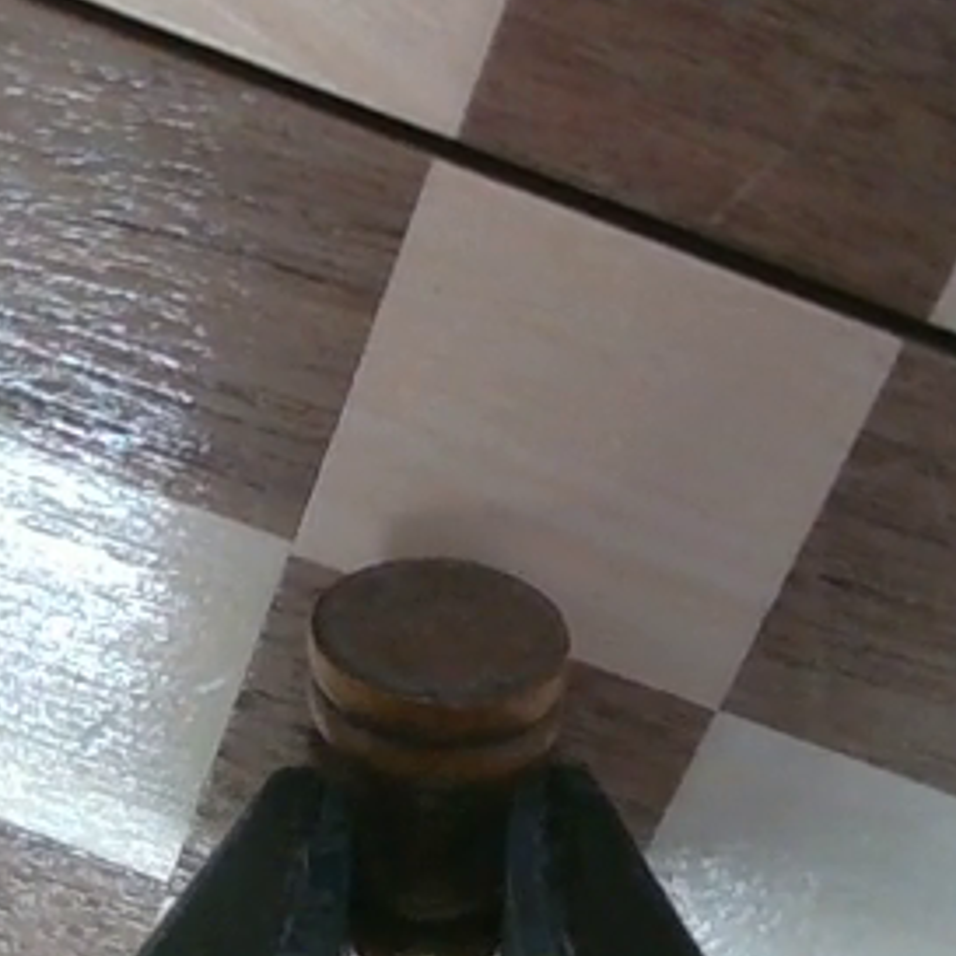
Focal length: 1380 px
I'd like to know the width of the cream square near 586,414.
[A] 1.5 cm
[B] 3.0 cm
[B]
